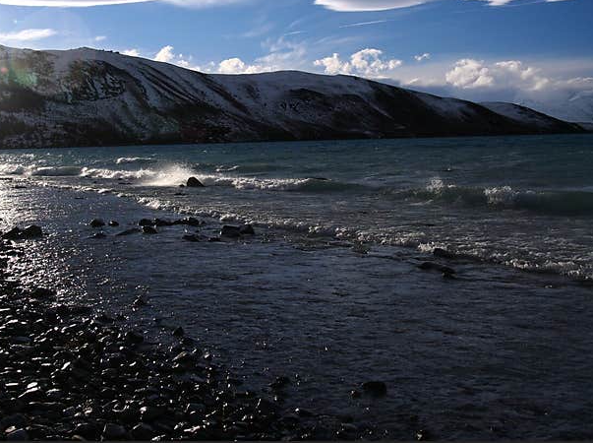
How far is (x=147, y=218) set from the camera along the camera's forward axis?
22.1 meters

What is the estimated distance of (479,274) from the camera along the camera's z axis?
12.1m

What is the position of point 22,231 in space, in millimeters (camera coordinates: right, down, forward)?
(-9647, 371, 17748)

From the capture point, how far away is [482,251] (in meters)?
14.3

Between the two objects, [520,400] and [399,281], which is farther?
[399,281]

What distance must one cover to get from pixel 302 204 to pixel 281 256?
39.5 feet

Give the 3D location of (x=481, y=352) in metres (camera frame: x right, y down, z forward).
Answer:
(2.59, 1.84, 7.69)

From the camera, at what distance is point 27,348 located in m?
7.38

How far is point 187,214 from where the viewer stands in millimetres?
23551

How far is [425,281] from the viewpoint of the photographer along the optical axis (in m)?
11.4

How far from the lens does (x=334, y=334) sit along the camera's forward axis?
8.40m

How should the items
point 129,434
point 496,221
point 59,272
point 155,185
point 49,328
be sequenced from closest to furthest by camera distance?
point 129,434, point 49,328, point 59,272, point 496,221, point 155,185

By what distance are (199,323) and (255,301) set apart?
1.53 meters

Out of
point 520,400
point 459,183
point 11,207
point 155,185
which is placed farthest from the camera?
point 155,185

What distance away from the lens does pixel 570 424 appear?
580 cm

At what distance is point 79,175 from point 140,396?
53962 mm

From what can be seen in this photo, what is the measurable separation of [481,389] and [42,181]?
47198 mm

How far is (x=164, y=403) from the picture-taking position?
594 centimetres

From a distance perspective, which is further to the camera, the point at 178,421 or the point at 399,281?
the point at 399,281

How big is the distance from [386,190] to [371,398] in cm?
2470

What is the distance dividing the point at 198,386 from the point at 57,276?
23.5 feet

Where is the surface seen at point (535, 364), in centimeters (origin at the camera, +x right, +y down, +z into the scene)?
(316, 189, 732)

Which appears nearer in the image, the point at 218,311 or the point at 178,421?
the point at 178,421
